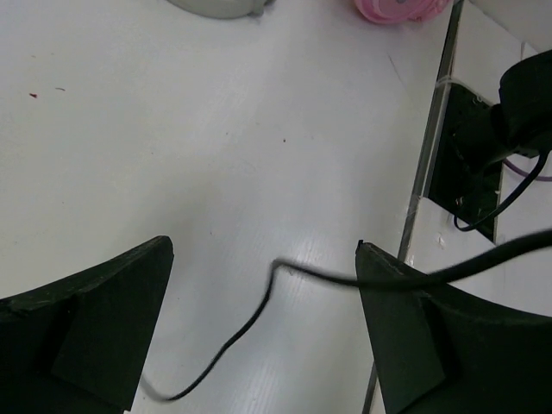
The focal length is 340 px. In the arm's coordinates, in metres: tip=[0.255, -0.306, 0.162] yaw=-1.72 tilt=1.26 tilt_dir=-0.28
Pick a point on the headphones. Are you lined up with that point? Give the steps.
Headphones: pixel (384, 12)
Where the gripper would land if lowered vertically: (203, 288)
Offset right in the image ~ 0.190 m
Offset up in the image ~ 0.344 m
Image right, in the arm's axes = (cos(yaw), sin(yaw)) = (cos(-1.72), sin(-1.72)) = (-0.149, -0.989)
Image up, in the arm's axes = (-sin(yaw), cos(yaw)) = (0.989, -0.149)
Move = offset right * image right + offset up * image up = 0.190 * (-0.149, -0.989) + 0.344 * (0.989, -0.149) = (0.312, -0.239) m
New position = tip + move = (0.255, -0.306) + (0.312, -0.239) = (0.567, -0.545) m
Distance to move = sqrt(0.312**2 + (-0.239)**2) = 0.393 m
Lined up (within 0.02 m)? 0.393 >= 0.02, so no
